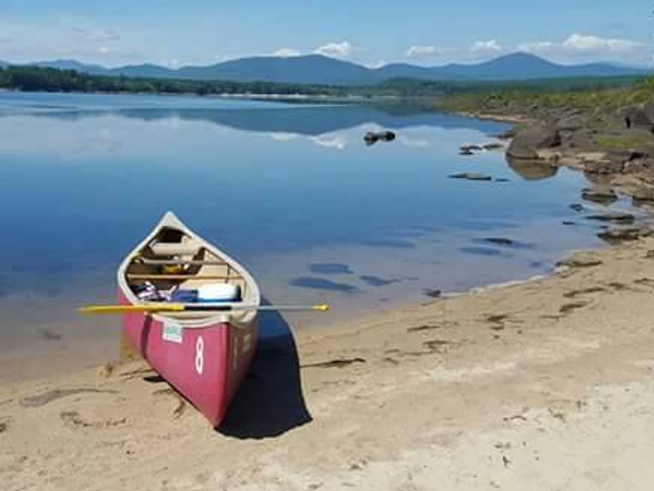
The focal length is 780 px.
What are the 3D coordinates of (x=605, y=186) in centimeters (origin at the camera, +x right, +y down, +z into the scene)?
(942, -201, 2765)

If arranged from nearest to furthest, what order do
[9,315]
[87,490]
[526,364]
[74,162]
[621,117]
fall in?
[87,490], [526,364], [9,315], [74,162], [621,117]

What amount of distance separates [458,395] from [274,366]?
7.89ft

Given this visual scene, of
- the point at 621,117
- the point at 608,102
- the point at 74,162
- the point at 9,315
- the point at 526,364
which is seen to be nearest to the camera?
the point at 526,364

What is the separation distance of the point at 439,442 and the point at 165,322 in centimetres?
309

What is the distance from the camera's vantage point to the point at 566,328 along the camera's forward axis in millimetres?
10433

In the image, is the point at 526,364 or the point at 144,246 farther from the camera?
the point at 144,246

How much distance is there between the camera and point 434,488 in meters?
5.80

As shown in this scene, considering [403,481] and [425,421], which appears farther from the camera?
[425,421]

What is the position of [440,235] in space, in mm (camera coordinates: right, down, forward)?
(2706, -232, 19108)

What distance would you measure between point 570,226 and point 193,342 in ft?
48.2

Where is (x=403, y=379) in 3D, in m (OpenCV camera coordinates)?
(0.81, 1.44, 8.50)

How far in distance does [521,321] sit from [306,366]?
3417 millimetres

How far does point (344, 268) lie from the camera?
15258 mm

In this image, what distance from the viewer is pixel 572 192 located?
1066 inches

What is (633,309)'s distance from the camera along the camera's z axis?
37.2 feet

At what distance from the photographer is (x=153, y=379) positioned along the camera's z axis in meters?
8.64

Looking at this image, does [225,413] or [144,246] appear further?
[144,246]

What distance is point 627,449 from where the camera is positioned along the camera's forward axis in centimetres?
640

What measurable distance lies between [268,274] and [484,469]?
878 cm

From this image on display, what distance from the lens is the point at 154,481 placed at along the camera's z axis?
6.02 meters

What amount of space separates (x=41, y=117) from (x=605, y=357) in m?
64.6

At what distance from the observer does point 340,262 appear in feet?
51.9
